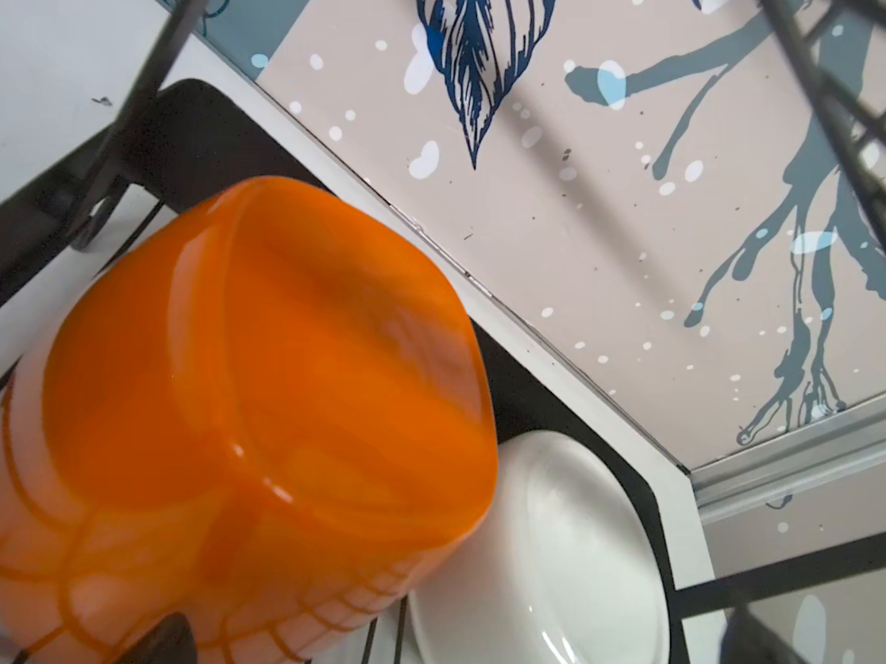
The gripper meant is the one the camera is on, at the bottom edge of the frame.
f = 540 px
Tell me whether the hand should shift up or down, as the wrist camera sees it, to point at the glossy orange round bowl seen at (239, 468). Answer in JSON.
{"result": "up"}
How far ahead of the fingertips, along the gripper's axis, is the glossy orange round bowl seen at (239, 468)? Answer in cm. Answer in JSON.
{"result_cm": 1.2}
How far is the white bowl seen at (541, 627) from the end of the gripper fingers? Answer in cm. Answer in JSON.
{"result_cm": 8.7}
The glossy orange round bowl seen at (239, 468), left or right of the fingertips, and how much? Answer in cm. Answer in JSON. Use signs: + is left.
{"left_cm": 3.7}
